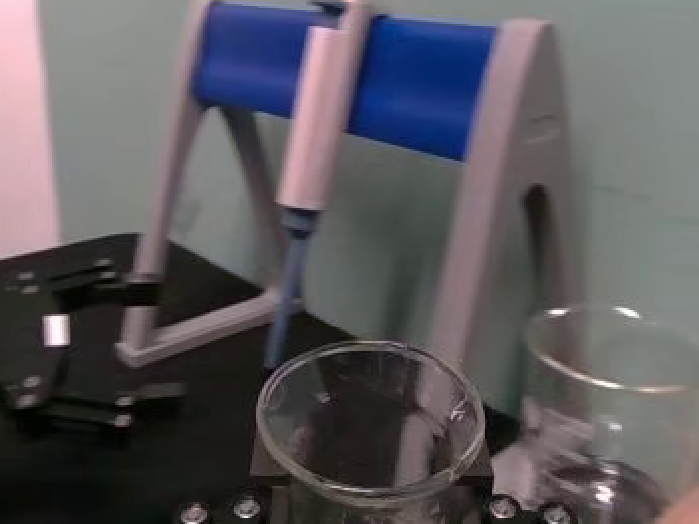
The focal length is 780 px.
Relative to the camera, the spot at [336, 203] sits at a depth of 64.2 cm.
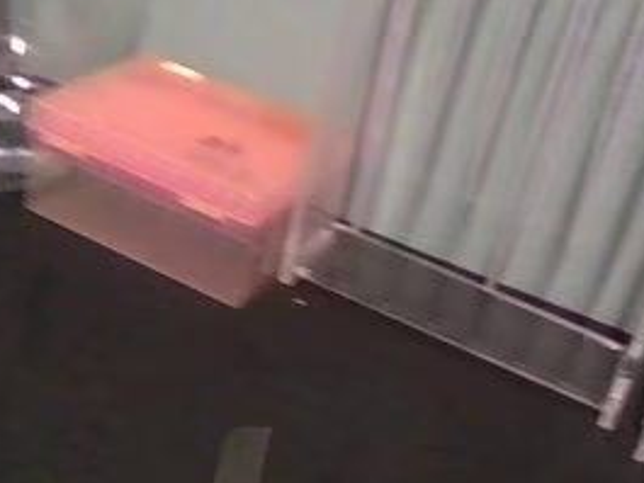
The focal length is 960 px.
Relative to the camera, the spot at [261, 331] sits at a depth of 39.6 cm.
